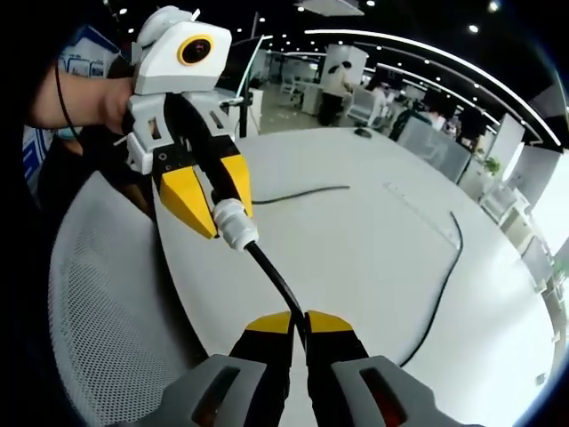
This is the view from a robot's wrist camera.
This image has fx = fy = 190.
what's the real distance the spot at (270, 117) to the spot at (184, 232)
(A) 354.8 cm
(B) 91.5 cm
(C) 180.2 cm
(A) 354.8 cm
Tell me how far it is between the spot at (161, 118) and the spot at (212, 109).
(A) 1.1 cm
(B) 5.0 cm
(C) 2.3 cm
(B) 5.0 cm
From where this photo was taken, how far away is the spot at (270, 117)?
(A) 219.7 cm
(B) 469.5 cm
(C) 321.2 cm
(C) 321.2 cm
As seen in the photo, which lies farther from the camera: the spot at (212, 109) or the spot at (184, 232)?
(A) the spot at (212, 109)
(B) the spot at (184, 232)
(B) the spot at (184, 232)
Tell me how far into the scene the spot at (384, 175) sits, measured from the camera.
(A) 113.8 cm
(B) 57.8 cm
(B) 57.8 cm
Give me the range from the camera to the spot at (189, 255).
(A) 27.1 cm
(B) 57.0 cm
(A) 27.1 cm
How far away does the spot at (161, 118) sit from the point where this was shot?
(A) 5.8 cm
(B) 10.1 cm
(B) 10.1 cm
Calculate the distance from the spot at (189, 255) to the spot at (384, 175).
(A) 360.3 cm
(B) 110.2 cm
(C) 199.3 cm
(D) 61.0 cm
(D) 61.0 cm
